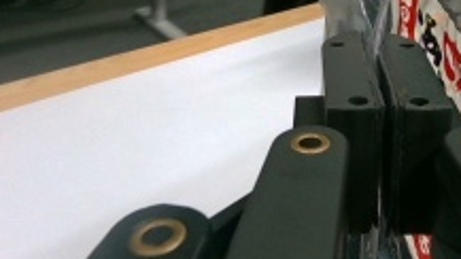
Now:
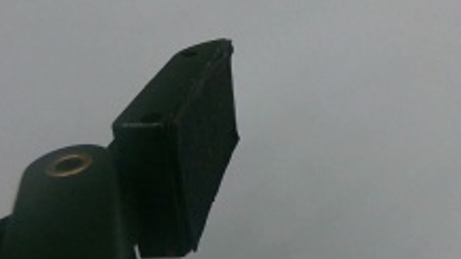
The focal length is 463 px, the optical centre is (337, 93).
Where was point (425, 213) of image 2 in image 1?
out of view
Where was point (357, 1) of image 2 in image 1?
hidden
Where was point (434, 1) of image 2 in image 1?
hidden
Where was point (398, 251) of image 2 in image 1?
out of view
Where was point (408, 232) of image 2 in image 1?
out of view
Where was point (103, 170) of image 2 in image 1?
on the gripper
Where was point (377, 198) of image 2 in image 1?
out of view
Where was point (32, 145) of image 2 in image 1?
out of view
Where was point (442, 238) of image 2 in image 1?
out of view
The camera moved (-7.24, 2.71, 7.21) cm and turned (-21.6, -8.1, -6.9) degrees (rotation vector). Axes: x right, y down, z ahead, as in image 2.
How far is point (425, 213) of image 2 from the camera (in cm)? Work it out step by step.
In image 1: out of view, so can't triangulate
Depth ≈ 19.9 cm
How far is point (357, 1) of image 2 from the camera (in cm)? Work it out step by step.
In image 1: hidden, so can't triangulate
Depth ≈ 26.8 cm
